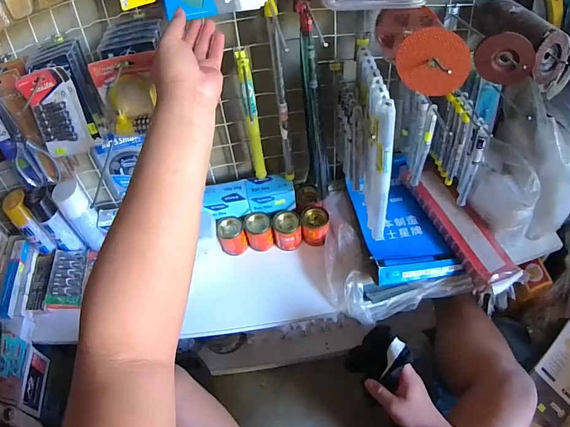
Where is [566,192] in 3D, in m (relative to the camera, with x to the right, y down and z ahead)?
(0.557, -0.031, 0.602)

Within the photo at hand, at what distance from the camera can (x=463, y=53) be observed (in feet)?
1.442

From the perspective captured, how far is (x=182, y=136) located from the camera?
0.338 m

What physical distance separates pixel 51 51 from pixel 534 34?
0.749m

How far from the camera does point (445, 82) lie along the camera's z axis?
0.480 meters

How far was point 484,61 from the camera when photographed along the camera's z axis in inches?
18.74

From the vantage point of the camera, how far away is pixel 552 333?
623 millimetres

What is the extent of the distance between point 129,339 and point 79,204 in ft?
1.654

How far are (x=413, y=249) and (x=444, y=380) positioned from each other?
0.925 feet

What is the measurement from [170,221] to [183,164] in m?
0.054

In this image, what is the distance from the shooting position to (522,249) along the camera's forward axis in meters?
0.724

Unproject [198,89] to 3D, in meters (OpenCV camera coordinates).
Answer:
(-0.086, -0.122, 0.358)

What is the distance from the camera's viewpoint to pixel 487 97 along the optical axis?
59.9cm

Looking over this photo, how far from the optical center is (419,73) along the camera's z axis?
1.584 feet

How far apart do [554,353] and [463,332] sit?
20.9cm

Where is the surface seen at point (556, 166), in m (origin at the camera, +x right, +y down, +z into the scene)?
(0.507, -0.077, 0.575)

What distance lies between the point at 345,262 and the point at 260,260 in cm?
17.7

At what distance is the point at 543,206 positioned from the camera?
65.3 cm
